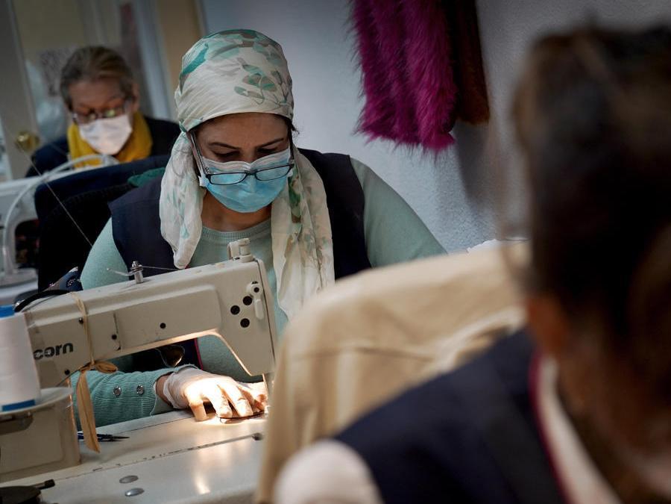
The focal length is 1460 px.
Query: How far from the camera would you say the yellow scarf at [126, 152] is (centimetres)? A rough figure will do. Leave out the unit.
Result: 349
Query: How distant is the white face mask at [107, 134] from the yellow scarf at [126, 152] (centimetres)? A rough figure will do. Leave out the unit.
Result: 6
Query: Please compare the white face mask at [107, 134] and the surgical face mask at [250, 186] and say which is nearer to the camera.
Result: surgical face mask
